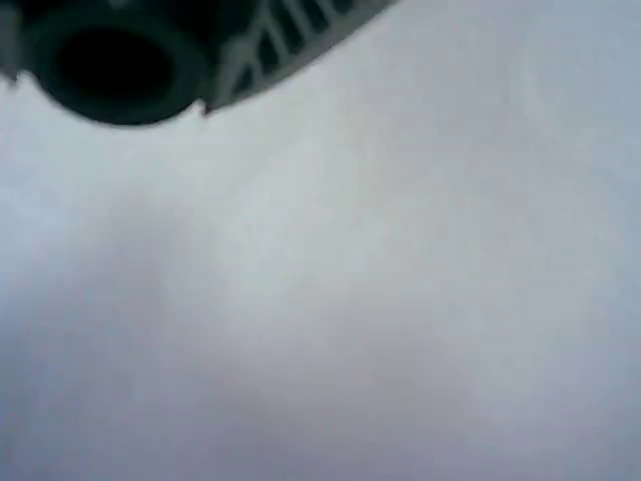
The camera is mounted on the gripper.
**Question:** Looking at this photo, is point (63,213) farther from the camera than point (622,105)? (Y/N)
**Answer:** Y

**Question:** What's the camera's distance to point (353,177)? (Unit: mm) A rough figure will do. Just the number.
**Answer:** 166

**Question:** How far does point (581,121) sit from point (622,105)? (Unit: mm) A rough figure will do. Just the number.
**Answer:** 13

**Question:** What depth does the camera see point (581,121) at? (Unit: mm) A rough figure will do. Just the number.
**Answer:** 152

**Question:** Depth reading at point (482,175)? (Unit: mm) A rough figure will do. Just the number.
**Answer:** 163

